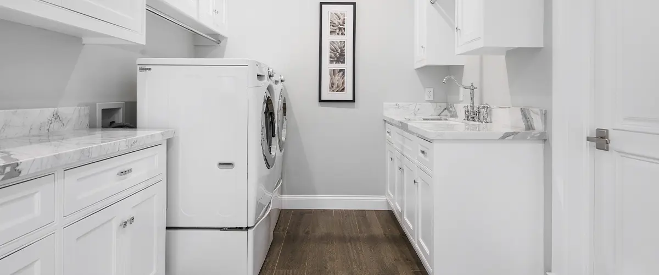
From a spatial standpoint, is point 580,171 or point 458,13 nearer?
point 580,171

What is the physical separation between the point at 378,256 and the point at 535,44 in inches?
60.8

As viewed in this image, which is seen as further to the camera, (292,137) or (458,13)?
(292,137)

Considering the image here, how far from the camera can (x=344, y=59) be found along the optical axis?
3492mm

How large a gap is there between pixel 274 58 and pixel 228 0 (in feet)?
2.20

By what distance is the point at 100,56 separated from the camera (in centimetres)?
213

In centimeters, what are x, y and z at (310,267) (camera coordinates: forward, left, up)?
(231, 12, -79)

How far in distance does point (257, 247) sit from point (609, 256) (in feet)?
5.49

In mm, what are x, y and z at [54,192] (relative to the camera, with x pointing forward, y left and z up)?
(1089, 791, -159)

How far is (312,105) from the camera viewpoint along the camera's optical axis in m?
3.53

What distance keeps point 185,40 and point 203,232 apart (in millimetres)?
1969

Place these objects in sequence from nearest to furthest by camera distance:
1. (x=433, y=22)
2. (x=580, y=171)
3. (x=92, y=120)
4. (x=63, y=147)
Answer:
(x=63, y=147) → (x=580, y=171) → (x=92, y=120) → (x=433, y=22)

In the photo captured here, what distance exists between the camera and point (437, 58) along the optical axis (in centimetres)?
308

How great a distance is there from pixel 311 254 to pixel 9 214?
181 centimetres

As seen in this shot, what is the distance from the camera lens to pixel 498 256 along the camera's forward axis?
1885 mm

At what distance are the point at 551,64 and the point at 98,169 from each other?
197 centimetres

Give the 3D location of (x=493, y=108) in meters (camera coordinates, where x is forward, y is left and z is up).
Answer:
(2.45, -1.06, 0.19)

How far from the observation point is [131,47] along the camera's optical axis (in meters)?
2.44

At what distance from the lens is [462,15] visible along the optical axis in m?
2.20

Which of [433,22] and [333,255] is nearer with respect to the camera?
[333,255]

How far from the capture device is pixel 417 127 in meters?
2.16

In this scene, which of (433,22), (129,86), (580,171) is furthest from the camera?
(433,22)

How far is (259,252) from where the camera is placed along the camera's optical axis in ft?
7.25
